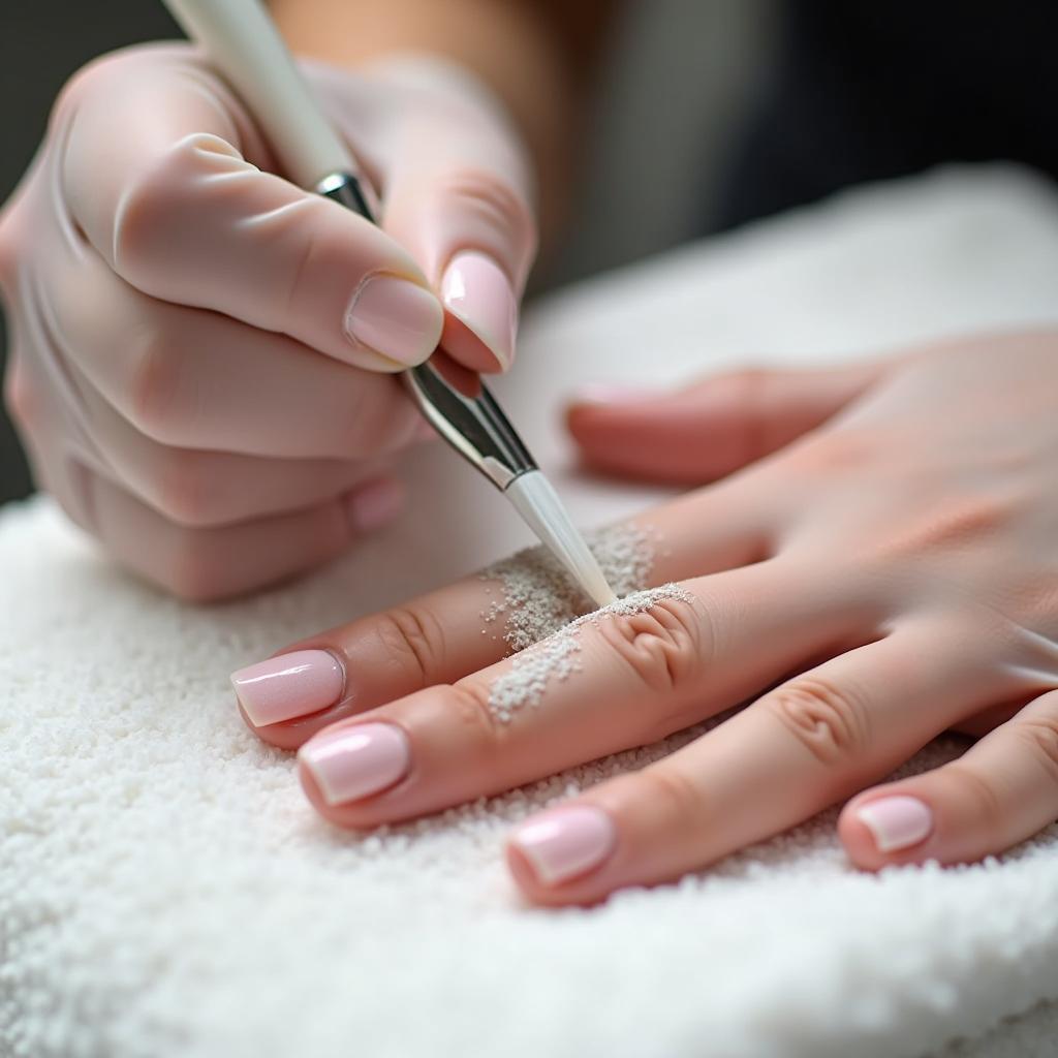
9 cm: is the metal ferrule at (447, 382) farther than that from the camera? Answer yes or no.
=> yes
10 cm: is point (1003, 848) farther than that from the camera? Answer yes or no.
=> yes
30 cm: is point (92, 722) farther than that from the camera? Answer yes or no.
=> no
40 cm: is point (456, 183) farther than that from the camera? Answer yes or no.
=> no
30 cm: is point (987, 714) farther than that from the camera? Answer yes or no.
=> no
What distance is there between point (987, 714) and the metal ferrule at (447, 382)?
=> 8.0 cm
